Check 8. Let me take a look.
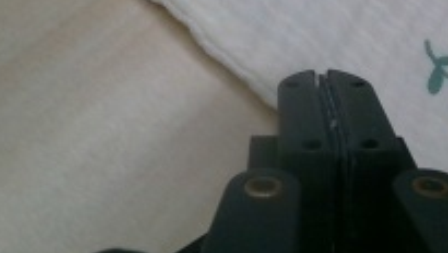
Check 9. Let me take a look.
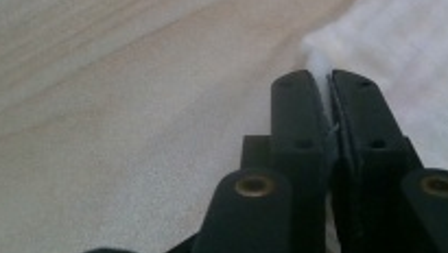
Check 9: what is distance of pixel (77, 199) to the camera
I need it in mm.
106 mm

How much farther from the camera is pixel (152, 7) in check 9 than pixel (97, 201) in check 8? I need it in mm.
22 mm

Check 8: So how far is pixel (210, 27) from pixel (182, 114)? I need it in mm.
27 mm

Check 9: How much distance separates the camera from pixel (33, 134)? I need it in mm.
110 mm

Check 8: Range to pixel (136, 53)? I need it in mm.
118 mm

